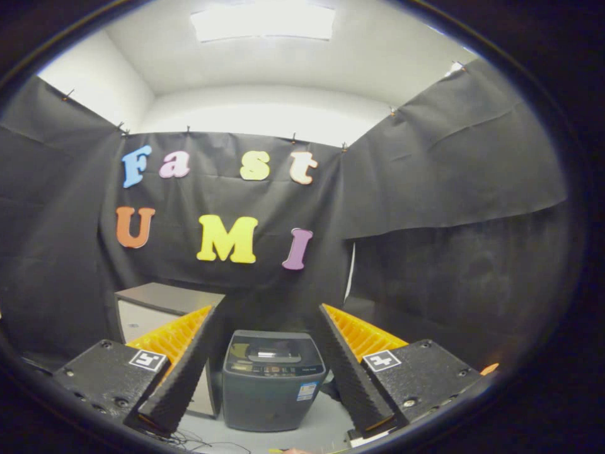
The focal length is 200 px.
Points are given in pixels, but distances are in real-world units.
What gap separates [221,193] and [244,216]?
0.22m

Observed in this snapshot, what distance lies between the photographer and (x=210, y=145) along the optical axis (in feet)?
3.73

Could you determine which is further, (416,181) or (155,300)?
(416,181)

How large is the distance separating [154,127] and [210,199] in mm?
1287

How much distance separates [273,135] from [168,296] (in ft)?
4.23

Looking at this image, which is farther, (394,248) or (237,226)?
(237,226)

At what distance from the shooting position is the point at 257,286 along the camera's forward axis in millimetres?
1141

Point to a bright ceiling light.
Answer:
[263, 22]

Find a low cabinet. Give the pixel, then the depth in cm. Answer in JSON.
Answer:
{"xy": [164, 309], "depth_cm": 47.0}

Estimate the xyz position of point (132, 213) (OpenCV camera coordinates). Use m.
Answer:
(-1.069, -0.107, 0.948)

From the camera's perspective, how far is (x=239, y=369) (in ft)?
1.72

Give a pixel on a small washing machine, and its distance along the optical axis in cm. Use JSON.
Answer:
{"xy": [273, 380], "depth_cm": 48.3}

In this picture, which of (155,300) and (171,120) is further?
(171,120)

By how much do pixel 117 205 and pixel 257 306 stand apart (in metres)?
1.22

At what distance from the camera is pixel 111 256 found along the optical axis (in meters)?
0.85

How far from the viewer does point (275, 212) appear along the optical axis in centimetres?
119.1

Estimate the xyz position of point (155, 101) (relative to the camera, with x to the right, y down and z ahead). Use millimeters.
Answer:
(-1535, -1642, 1344)

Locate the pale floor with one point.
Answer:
[316,429]

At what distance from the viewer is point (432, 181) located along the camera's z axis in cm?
62.3

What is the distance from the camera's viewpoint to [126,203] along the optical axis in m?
0.94

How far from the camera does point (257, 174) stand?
120.6 cm
